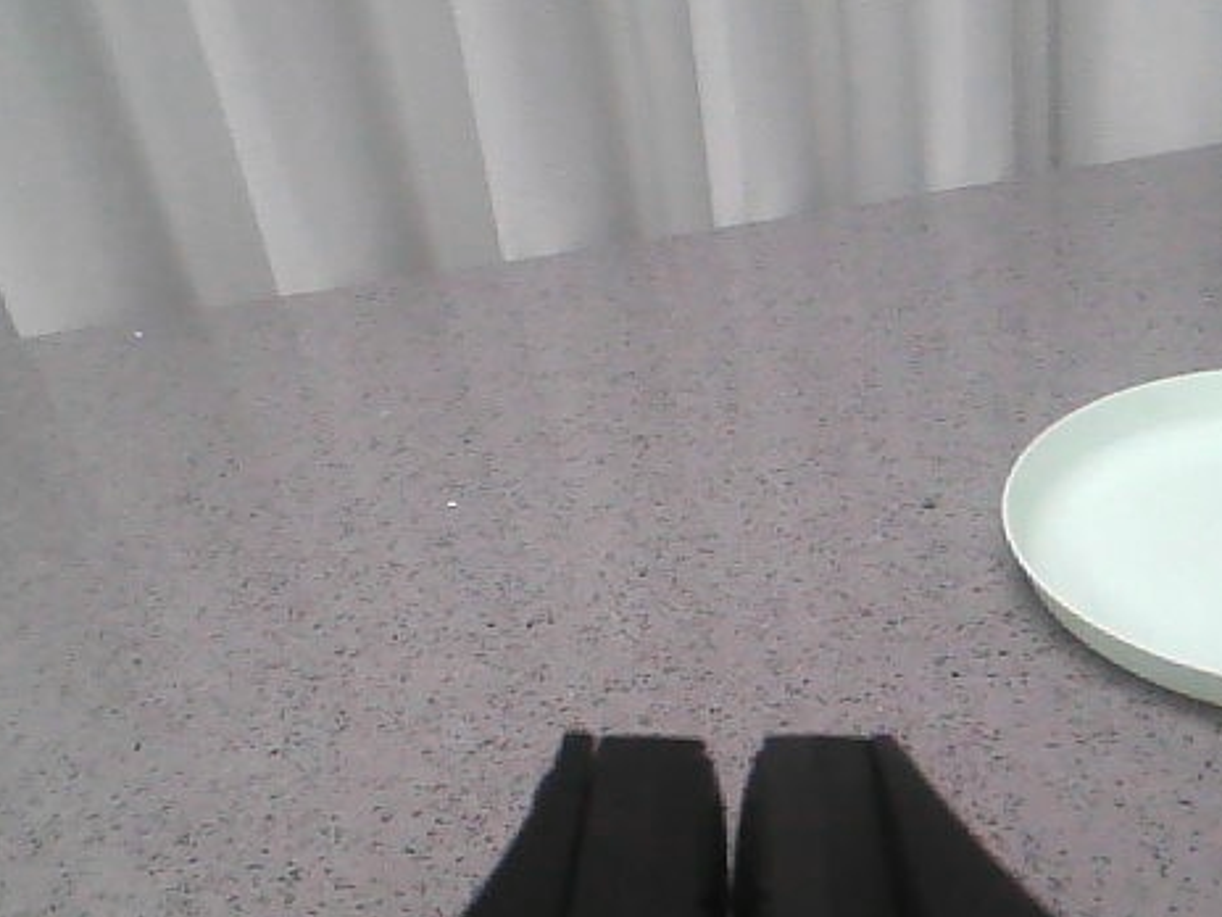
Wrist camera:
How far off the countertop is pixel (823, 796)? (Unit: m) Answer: About 0.173 metres
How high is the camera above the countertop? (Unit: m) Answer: About 0.248 metres
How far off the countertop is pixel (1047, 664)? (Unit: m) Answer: About 0.000 metres
